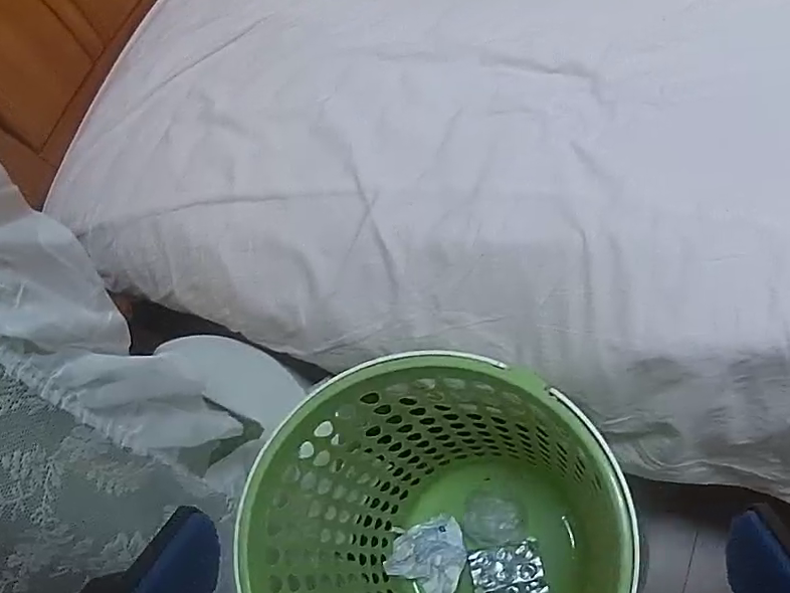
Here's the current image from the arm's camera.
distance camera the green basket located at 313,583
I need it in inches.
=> Measured from the camera, the green basket located at 313,583 is 17.9in away.
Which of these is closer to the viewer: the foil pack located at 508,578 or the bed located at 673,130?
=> Measured from the camera, the closer of the foil pack located at 508,578 and the bed located at 673,130 is the bed.
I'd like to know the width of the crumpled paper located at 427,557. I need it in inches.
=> The crumpled paper located at 427,557 measures 3.0in across.
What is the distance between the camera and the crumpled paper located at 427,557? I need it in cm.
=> The crumpled paper located at 427,557 is at a depth of 59.5cm.
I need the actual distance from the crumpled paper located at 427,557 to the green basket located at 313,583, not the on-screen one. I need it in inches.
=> The Euclidean distance from the crumpled paper located at 427,557 to the green basket located at 313,583 measures 6.5in.
